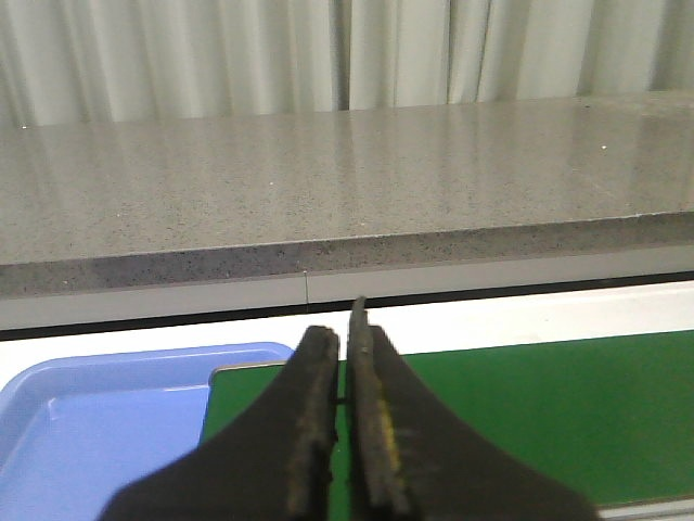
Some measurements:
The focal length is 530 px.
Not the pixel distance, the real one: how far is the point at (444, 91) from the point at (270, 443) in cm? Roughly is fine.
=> about 112 centimetres
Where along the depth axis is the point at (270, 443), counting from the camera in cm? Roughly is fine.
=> about 7 centimetres
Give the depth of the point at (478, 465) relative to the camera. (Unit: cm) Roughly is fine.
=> about 7 centimetres
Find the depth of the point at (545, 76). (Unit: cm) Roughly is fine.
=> about 115 centimetres
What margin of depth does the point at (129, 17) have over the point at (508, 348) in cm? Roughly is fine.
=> about 63 centimetres
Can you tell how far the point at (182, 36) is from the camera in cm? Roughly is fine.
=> about 106 centimetres
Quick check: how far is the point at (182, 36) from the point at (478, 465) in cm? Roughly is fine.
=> about 113 centimetres
